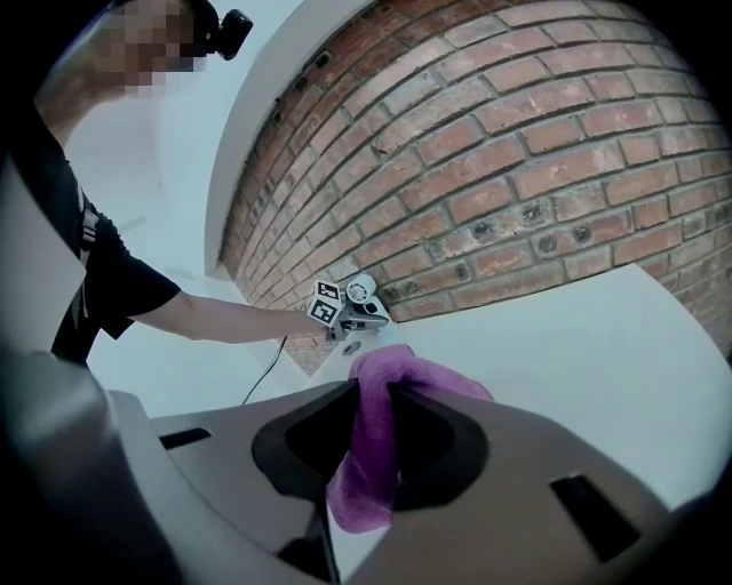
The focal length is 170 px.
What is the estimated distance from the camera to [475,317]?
1.083ft

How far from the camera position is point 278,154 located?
1.235 ft

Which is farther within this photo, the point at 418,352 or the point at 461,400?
the point at 418,352

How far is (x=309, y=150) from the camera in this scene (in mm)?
337

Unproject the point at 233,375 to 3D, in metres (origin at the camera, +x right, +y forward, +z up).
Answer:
(-0.878, 0.876, -0.518)

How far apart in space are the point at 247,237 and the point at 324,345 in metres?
0.615

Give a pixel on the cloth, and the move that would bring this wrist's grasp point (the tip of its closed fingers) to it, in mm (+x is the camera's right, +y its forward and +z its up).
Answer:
(372, 446), offset (8, -14, -48)

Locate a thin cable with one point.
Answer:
(256,384)

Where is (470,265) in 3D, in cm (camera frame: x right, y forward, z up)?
(20.2, 31.7, 6.0)

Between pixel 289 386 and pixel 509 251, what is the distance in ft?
4.595

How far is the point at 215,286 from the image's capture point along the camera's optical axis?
0.936 m

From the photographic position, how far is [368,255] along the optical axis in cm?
42.1

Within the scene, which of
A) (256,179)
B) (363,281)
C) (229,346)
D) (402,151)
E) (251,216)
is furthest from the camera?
(229,346)

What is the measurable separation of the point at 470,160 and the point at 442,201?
0.294 ft

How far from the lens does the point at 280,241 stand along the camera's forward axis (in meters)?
0.558

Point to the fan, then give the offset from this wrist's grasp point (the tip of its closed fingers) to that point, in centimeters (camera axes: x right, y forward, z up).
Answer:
(361, 289), offset (-1.3, 30.1, 6.6)

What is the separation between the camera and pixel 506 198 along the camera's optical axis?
8.92 inches

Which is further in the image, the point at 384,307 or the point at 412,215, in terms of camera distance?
the point at 384,307

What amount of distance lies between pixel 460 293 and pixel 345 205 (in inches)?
13.09

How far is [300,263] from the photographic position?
0.564m
